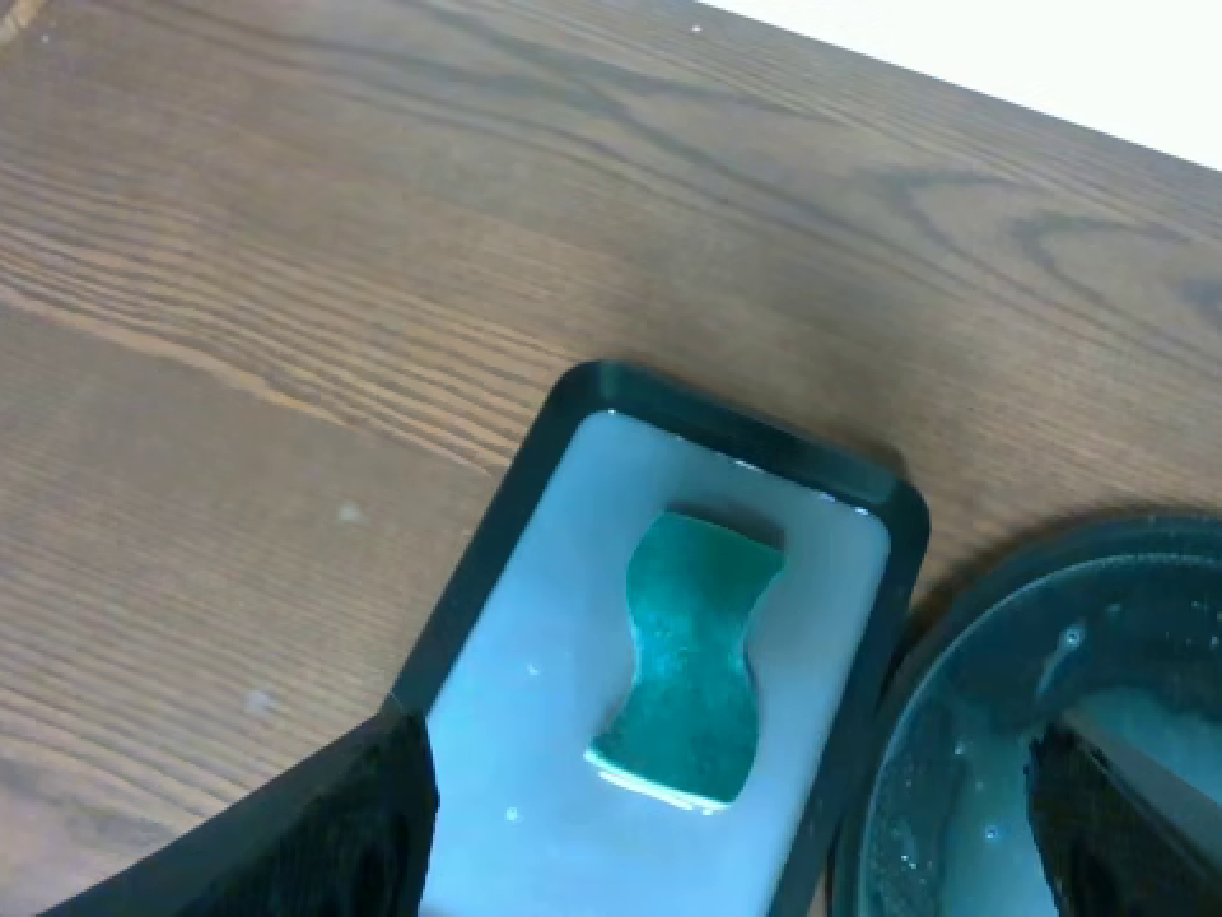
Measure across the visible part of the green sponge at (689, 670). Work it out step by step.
Real size ≈ 11.6 cm
Endpoints: (661, 796), (721, 528)
Size in pixels = √((721 - 661)² + (796 - 528)²) = 275 px
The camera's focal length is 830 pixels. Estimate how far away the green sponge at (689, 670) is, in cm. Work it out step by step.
Depth = focal length × real size / size in pixels = 830 × 11.6 / 275 = 35.0 cm
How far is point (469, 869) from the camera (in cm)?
34.7
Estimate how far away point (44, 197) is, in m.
0.448
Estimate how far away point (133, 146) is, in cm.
46.5
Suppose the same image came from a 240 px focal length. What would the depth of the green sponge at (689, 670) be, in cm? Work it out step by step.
Depth = focal length × real size / size in pixels = 240 × 11.6 / 275 = 10.1 cm
